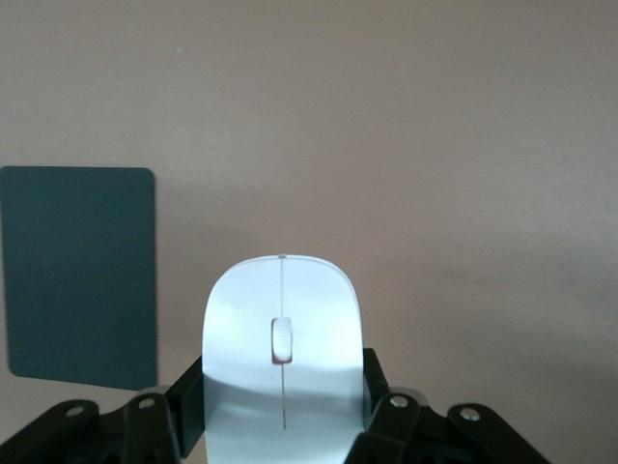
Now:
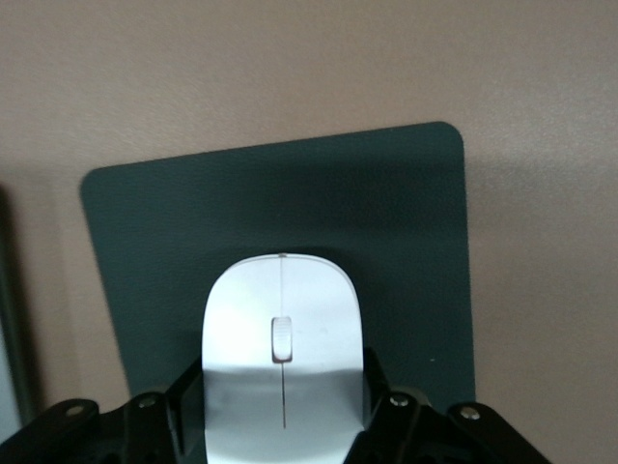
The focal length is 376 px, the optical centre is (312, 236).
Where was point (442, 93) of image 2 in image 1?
[145, 153]
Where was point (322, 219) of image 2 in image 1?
[89, 204]
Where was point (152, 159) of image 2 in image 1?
[24, 165]
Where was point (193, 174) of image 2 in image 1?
[39, 174]
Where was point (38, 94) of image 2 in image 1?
out of view
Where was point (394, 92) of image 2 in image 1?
[124, 150]
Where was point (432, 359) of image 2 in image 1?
[134, 285]
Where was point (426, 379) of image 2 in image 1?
[131, 296]
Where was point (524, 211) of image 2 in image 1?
[181, 216]
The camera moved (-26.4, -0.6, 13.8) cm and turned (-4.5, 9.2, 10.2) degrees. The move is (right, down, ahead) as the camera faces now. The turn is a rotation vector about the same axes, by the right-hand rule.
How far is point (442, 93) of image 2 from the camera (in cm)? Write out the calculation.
Match in image 1: (145, 153)
Lens distortion: small
With the camera's turn undone = (145, 153) rotated by (4.5, -9.2, -10.2) degrees = (46, 152)
Shift in x = 46 - 442 = -396 px
Pixels from centre = 46 - 312 = -266 px
Depth = (focal length × move right - pixels from centre × move ahead) / shift = (376 × (-26.4) - (-266) × 13.8) / (-396) = (-9926.4 - (-3670.8)) / (-396) = -6255.6 / (-396) = 15.8 cm
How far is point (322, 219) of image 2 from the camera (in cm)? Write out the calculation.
Match in image 1: (89, 204)
Lens distortion: small
With the camera's turn undone = (89, 204) rotated by (4.5, -9.2, -10.2) degrees = (-9, 220)
Shift in x = -9 - 322 = -331 px
Pixels from centre = -9 - 312 = -321 px
Depth = (focal length × move right - pixels from centre × move ahead) / shift = (376 × (-26.4) - (-321) × 13.8) / (-331) = (-9926.4 - (-4429.8)) / (-331) = -5496.6 / (-331) = 16.6 cm
